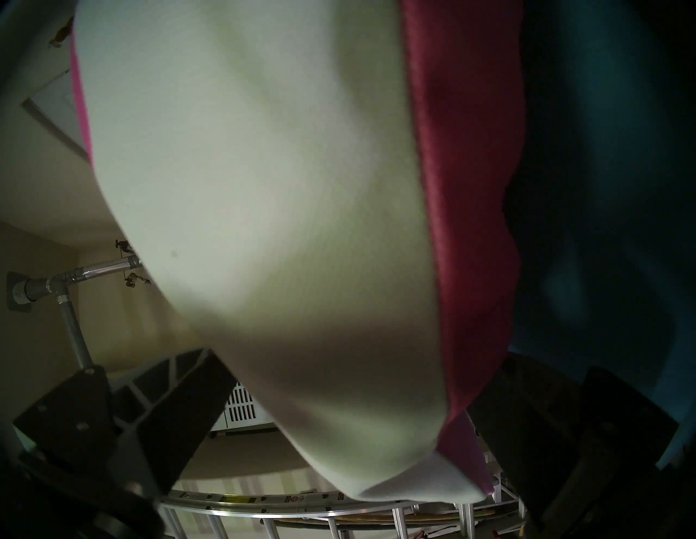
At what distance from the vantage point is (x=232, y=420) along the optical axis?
137.7cm

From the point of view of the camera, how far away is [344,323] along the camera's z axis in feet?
0.170

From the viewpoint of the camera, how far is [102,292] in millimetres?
2049

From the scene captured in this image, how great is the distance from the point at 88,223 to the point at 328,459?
2.619 meters

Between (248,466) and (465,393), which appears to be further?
(248,466)

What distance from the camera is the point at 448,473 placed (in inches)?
2.94

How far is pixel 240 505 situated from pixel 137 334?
1.721m

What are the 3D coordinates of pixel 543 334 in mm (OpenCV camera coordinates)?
(73, 25, 90)

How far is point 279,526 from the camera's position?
1.138 meters

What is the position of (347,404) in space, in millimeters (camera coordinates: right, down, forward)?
(0, 32, 60)

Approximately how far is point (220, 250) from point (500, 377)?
0.076m

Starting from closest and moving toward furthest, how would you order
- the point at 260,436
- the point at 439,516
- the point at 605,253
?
the point at 605,253, the point at 439,516, the point at 260,436

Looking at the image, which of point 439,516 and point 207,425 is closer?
point 207,425

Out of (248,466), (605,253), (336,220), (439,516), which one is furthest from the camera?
(248,466)

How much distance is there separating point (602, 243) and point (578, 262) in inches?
0.41

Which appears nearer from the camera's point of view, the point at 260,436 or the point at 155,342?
the point at 260,436

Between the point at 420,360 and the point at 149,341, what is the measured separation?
269.7 centimetres

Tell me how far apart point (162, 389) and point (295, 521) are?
173.3 cm

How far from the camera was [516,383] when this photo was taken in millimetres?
63

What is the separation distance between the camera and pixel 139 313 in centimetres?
207.8

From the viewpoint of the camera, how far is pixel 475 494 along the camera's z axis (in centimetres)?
8.3

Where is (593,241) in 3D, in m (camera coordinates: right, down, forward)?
(0.073, -0.008, 0.067)

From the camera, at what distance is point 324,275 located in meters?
0.048
